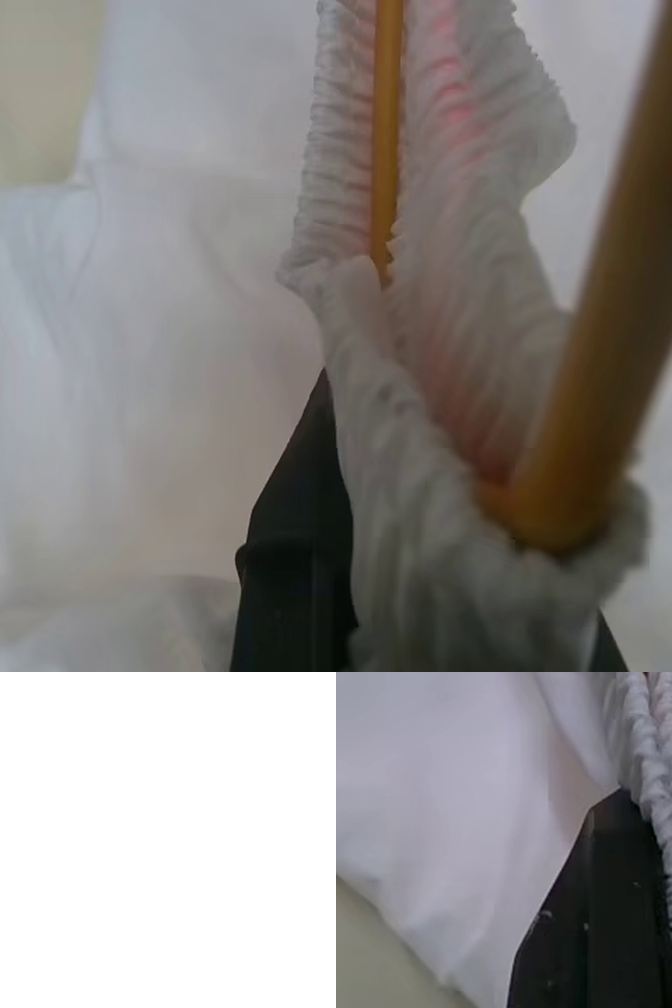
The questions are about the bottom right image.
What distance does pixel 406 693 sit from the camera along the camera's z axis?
0.205 meters

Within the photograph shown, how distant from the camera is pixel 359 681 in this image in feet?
0.670

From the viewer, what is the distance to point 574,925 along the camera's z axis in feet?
0.221

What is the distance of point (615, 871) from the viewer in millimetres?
69
